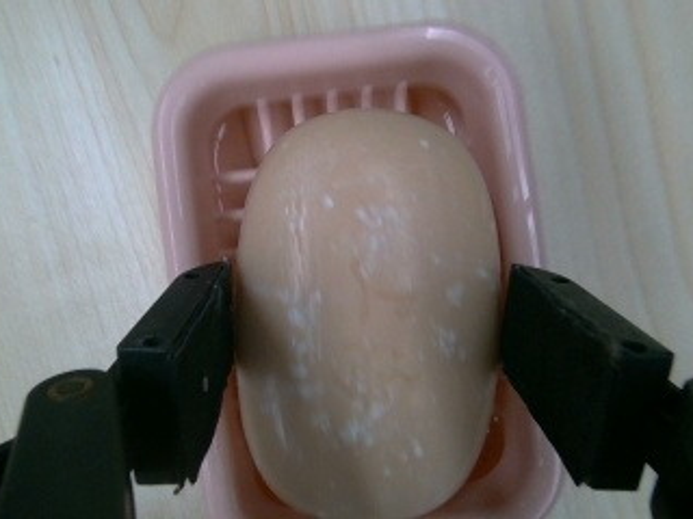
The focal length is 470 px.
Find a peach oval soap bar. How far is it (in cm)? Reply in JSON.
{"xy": [369, 254], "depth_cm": 7.6}
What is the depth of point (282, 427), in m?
0.08
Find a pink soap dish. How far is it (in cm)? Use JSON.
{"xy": [425, 70], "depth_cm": 10.8}
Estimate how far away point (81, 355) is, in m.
0.14
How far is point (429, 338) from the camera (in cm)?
7.8
